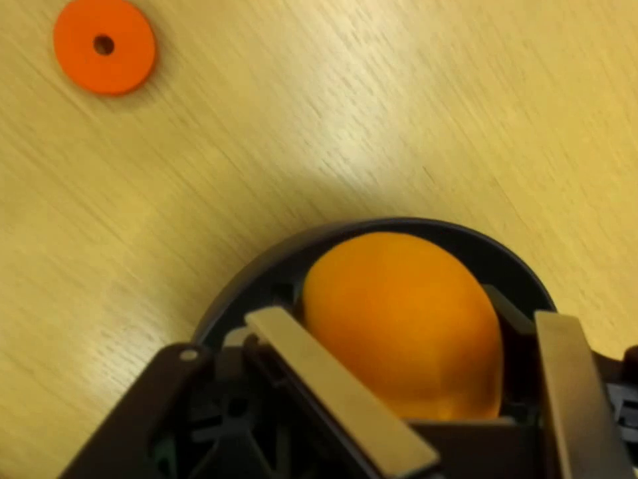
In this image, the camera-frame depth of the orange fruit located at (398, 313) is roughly 0.124 m.
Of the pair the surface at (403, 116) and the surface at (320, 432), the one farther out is the surface at (403, 116).
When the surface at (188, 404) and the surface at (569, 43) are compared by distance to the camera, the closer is the surface at (188, 404).
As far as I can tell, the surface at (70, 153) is 0.195 m from the camera.
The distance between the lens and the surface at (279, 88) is 0.214 m.
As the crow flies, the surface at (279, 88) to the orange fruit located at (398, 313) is 0.129 m.
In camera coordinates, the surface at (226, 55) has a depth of 0.204 m.
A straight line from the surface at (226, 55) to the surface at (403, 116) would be 0.087 m long.
